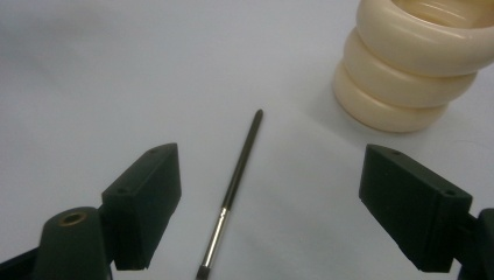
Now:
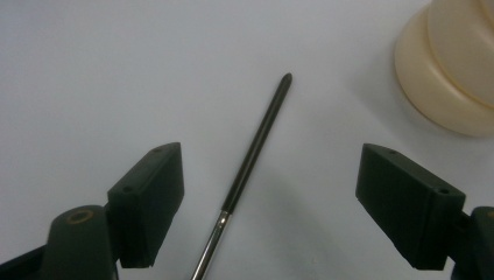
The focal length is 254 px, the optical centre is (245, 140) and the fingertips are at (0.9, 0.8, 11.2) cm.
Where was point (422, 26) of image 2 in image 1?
[344, 69]
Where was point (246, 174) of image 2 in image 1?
[237, 178]
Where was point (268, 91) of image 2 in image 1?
[247, 122]
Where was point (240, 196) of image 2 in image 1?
[235, 196]
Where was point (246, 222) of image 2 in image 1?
[242, 216]
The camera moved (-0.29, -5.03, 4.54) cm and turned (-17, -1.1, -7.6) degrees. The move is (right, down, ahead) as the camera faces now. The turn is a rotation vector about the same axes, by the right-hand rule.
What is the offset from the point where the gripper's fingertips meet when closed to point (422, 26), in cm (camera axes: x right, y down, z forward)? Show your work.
Same point in image 1: (344, 69)
Lens distortion: small
Corrected for the turn = (344, 69) rotated by (17, 1.1, 7.6) degrees = (379, -6)
Disparity in x = 379 - 422 = -43 px
Pixels from centre = 379 - 245 = 134 px
Depth = (focal length · move right - pixels from centre · move ahead) / disparity = (254 · (-0.29) - 134 · 4.54) / (-43) = (-73.66 - 608.36) / (-43) = -682.02 / (-43) = 15.9 cm
Right of the camera ≈ 11.2 cm
Down from the camera ≈ -7.3 cm
Offset = (right, down, depth) - fingertips = (11.2, -7.3, 15.9) - (0.9, 0.8, 11.2) = (10.3, -8.1, 4.7) cm
Between the fingers? no
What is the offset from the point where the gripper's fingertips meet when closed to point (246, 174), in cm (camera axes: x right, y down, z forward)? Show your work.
Same point in image 1: (237, 178)
Lens distortion: small
Corrected for the turn = (237, 178) rotated by (17, 1.1, 7.6) degrees = (242, 101)
Disparity in y = 101 - 174 = -73 px
Pixels from centre = 101 - 140 = -39 px
Depth = (focal length · move down - pixels from centre · move ahead) / disparity = (254 · (-5.03) - (-39) · 4.54) / (-73) = (-1277.62 - (-177.06)) / (-73) = -1100.56 / (-73) = 15.1 cm
Right of the camera = (x - centre x) · depth / focal length = (246 - 245) · 15.1 / 254 = 0.1 cm
Down from the camera = (y - centre y) · depth / focal length = (174 - 140) · 15.1 / 254 = 2.0 cm
Offset = (right, down, depth) - fingertips = (0.1, 2.0, 15.1) - (0.9, 0.8, 11.2) = (-0.8, 1.2, 3.9) cm
Between the fingers? no
